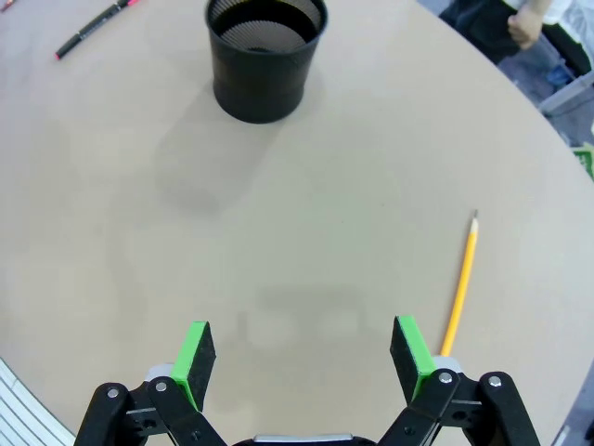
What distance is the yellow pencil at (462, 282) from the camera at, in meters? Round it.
about 0.28 meters

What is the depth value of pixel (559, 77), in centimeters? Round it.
about 139 centimeters

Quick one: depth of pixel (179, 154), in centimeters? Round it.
about 27 centimeters

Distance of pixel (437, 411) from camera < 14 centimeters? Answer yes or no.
yes

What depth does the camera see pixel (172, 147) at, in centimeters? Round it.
about 27 centimeters

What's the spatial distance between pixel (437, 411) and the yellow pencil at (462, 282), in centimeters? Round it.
about 23 centimeters

